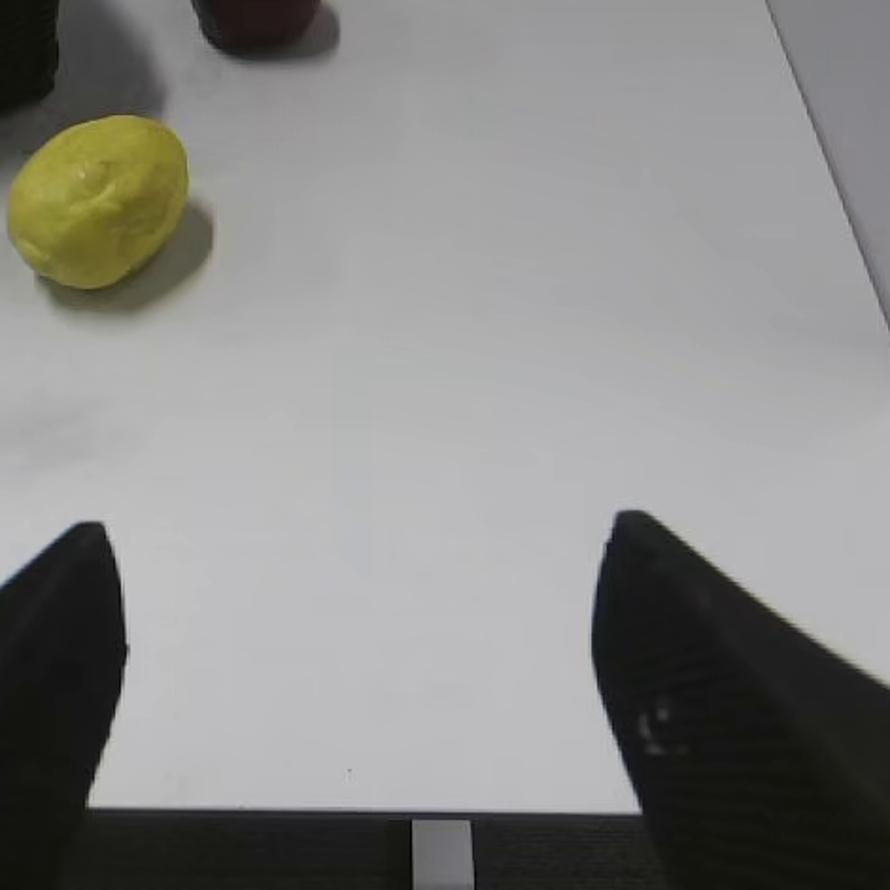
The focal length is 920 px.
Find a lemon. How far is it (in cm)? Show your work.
Pixel: (99, 199)
Edge pixels: (31, 267), (170, 128)
Apparent size = √((170 − 31)² + (267 − 128)²) = 197 px
True size ≈ 9.1 cm
Distance from the camera = focal length × true size / apparent size = 920 × 9.1 / 197 = 42.5 cm
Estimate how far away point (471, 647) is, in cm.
33.9
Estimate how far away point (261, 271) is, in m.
0.451
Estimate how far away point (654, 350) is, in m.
0.422
